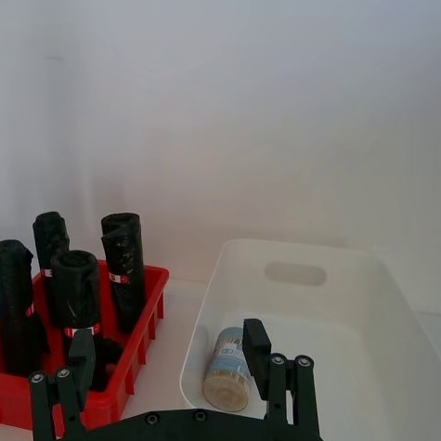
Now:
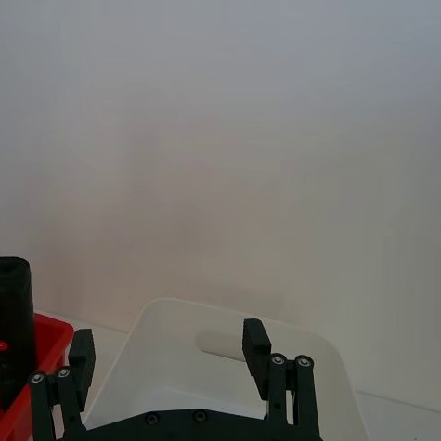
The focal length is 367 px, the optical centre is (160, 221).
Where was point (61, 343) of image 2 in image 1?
[160, 282]
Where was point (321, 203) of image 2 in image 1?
[357, 150]
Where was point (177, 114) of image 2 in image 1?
[233, 94]
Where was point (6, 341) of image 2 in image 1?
[126, 275]
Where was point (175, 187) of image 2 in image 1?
[236, 153]
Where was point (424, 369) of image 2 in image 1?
out of view
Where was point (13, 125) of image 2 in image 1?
[101, 121]
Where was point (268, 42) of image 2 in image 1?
[301, 28]
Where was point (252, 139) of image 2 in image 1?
[294, 106]
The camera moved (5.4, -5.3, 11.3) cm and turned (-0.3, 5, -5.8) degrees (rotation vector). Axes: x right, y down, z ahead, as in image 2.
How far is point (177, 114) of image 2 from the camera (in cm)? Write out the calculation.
Same point in image 1: (233, 94)
Lens distortion: small
Corrected for the turn = (233, 94) rotated by (0.3, -5, 5.8) degrees = (213, 100)
Shift in x = 213 - 177 = 36 px
Pixels from centre = 213 - 160 = 53 px
Depth = (focal length · move right - pixels from centre · move ahead) / shift = (367 · 5.4 - 53 · 11.3) / 36 = (1981.8 - 598.9) / 36 = 1382.9 / 36 = 38.4 cm
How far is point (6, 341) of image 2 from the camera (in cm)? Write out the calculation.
Same point in image 1: (126, 275)
Lens distortion: small
Corrected for the turn = (126, 275) rotated by (0.3, -5, 5.8) degrees = (88, 268)
Shift in x = 88 - 6 = 82 px
Pixels from centre = 88 - 160 = -72 px
Depth = (focal length · move right - pixels from centre · move ahead) / shift = (367 · 5.4 - (-72) · 11.3) / 82 = (1981.8 - (-813.6)) / 82 = 2795.4 / 82 = 34.1 cm
